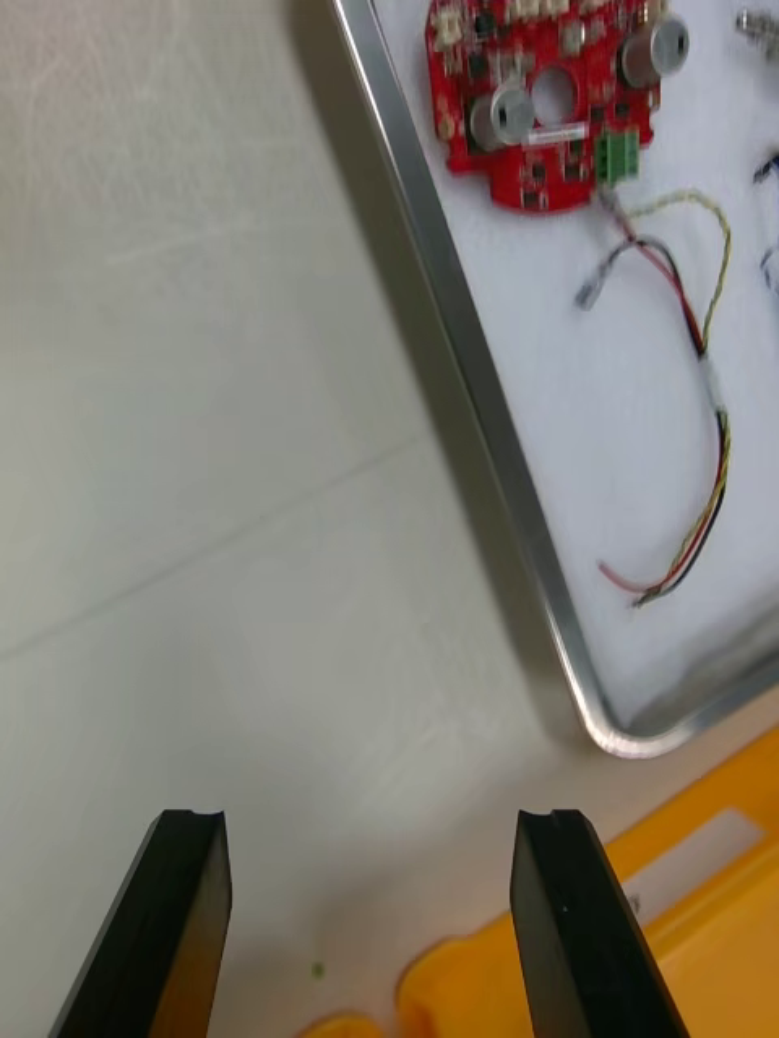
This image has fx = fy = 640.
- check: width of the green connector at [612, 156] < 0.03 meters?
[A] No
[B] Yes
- [B]
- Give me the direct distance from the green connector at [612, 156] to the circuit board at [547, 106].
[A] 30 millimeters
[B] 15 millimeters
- [A]
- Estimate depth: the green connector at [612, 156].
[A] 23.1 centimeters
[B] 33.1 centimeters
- [A]
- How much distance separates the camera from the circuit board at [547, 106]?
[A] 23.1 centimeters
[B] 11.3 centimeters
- [A]
